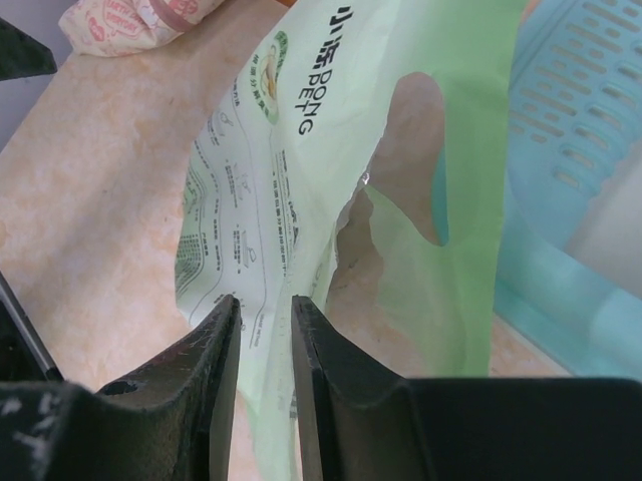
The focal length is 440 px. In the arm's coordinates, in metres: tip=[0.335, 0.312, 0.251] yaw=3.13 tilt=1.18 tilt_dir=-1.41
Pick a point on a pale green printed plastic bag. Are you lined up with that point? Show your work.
Pale green printed plastic bag: pixel (289, 137)
Going straight down, the gripper lands at: (380, 339)
Gap right in the image: about 0.001 m
Gap up in the image: about 0.074 m
Image right, in the arm's axes = (cos(yaw), sin(yaw)) = (cos(3.13), sin(3.13)) = (-1.000, 0.012)
Image up, in the arm's axes = (-sin(yaw), cos(yaw)) = (-0.012, -1.000)
Move = gap right * image right + gap up * image up = 0.001 * (-1.000, 0.012) + 0.074 * (-0.012, -1.000) = (-0.002, -0.074) m
Target = tip + move = (0.335, 0.312) + (-0.002, -0.074) = (0.333, 0.238) m
Length of the move = sqrt((-0.002)^2 + (-0.074)^2) = 0.074 m
Lined up (within 0.02 m)? 0.074 >= 0.02, so no
